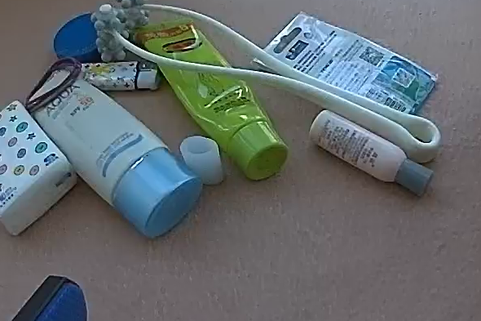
Looking from the camera, on which side of the grey cap at 412,176 would you find the green cap at 258,149, left or right? Answer in JSON.

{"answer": "left"}

Looking at the front of a transparency of this image, is the grey cap at 412,176 on the left or right of the small pale blue cap at 158,190? Answer in JSON.

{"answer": "right"}

To drag a cursor across this photo from the green cap at 258,149 to the small pale blue cap at 158,190, which way would you move the mouse, left or right? Answer in JSON.

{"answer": "left"}

